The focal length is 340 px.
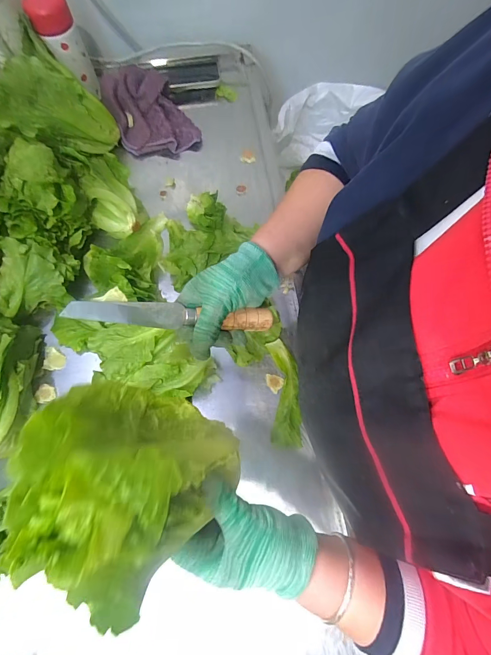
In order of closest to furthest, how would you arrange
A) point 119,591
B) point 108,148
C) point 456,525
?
point 119,591, point 456,525, point 108,148

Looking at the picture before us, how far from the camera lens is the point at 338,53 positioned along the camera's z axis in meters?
1.001

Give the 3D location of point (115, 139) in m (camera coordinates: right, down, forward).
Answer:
(-0.233, -0.336, 0.592)

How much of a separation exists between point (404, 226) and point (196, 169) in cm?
47.3

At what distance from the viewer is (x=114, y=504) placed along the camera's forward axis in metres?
0.192

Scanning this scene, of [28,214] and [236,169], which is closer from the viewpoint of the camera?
[28,214]

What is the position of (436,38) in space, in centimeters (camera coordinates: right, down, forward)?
(57.9, -87.6, 101.7)

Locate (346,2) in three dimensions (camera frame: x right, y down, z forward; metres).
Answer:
(0.247, -0.799, 0.818)

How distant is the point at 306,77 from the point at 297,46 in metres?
0.143

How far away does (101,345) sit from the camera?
18.81 inches

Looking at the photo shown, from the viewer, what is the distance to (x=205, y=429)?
11.34 inches

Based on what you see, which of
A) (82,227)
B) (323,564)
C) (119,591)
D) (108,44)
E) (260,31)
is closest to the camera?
(119,591)

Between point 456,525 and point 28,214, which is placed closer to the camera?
point 456,525

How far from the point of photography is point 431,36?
1.003 meters

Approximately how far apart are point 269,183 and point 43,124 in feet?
1.216

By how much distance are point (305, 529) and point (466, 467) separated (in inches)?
5.69

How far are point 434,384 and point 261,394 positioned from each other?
10.94 inches

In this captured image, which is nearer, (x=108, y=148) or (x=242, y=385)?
(x=242, y=385)

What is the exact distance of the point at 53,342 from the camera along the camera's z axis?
1.654 ft

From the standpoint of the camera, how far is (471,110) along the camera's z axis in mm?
196

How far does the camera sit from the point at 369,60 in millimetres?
1054

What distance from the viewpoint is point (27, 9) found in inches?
19.60

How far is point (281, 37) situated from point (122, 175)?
67.4cm
